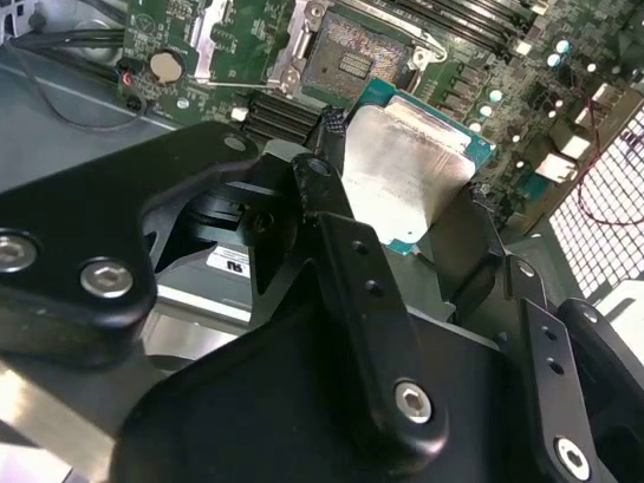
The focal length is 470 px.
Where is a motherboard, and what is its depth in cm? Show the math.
Location: (265, 21)
Edge pixels: (125, 70), (625, 70)
Size in the image = 625 - 125 = 500 px
Real size ≈ 32.0 cm
Depth = focal length × real size / size in the image = 470 × 32.0 / 500 = 30.1 cm
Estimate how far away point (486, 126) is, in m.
0.330
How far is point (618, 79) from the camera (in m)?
0.300
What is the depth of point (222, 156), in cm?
9.7
